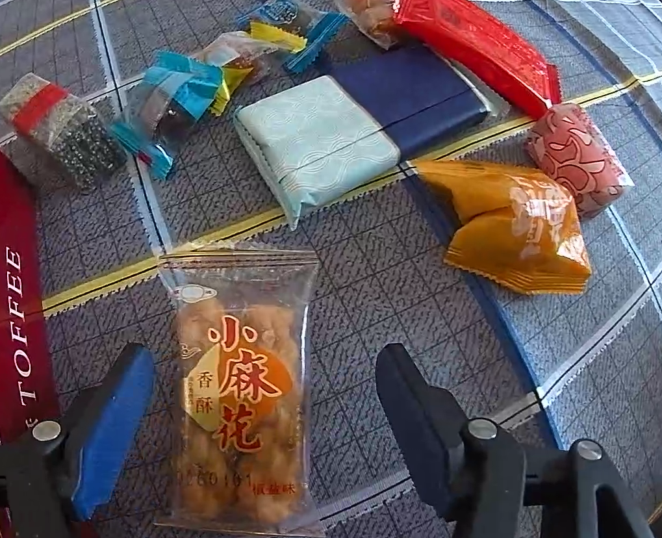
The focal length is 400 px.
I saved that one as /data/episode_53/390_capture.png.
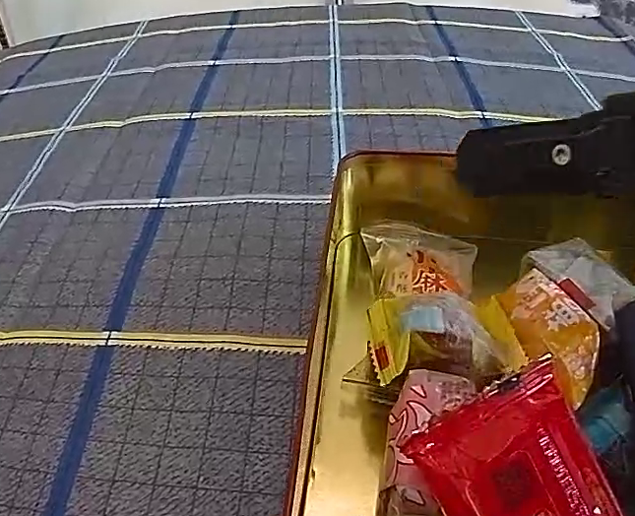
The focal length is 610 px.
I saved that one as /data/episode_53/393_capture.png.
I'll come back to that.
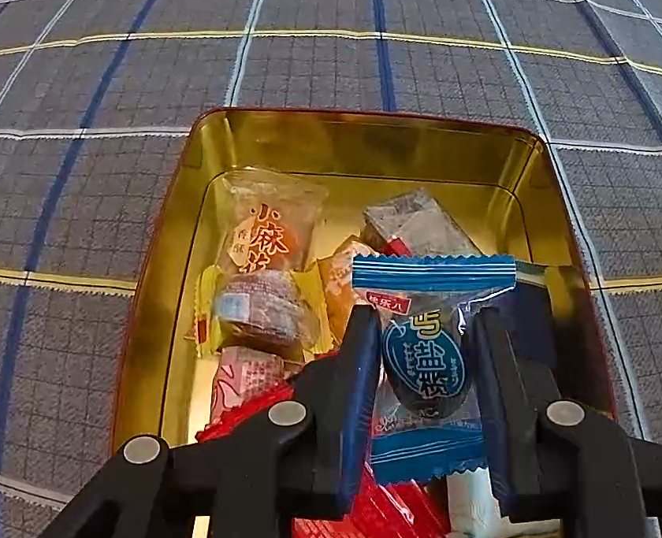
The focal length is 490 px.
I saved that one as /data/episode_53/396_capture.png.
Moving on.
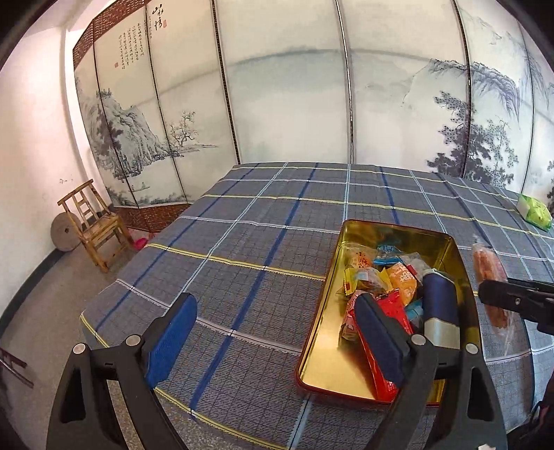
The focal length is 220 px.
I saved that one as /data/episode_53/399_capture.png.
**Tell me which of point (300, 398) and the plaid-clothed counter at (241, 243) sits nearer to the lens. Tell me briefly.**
Closer: point (300, 398)

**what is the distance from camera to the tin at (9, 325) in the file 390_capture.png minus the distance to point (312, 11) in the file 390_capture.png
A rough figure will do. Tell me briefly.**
Just about -9 cm.

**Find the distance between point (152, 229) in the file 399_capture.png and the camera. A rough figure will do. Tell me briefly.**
That's 151 cm.

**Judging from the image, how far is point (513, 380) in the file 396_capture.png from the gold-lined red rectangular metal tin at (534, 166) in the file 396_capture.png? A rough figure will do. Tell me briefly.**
I get 16 cm.

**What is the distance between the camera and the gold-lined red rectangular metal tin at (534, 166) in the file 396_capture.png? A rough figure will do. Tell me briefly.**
That's 22 cm.

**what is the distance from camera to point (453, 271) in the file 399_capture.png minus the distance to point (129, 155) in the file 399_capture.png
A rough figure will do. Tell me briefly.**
Roughly -93 cm.

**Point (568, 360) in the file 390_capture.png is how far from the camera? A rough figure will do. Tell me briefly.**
I'd estimate 16 cm.

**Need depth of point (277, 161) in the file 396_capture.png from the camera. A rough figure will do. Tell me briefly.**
Around 25 cm.

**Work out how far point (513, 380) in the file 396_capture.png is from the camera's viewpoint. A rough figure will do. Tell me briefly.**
Roughly 9 cm from the viewpoint.

